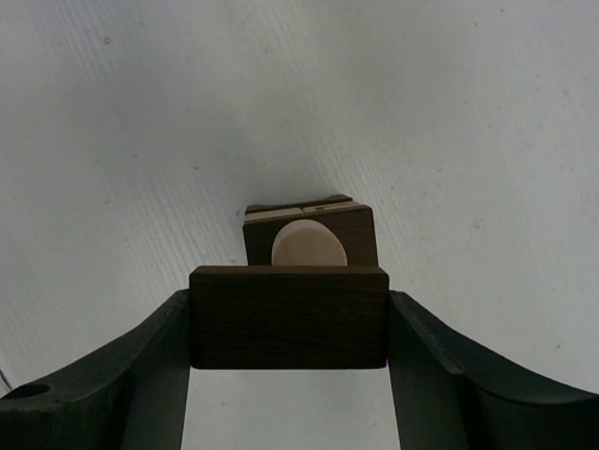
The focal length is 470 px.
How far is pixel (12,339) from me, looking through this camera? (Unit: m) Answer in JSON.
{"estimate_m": 0.277}
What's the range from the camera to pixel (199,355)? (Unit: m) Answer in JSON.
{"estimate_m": 0.132}
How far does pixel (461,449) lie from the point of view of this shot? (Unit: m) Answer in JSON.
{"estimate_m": 0.074}
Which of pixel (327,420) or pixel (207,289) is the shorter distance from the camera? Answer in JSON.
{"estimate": "pixel (207,289)"}
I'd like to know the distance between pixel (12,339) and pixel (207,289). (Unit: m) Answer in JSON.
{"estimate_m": 0.212}
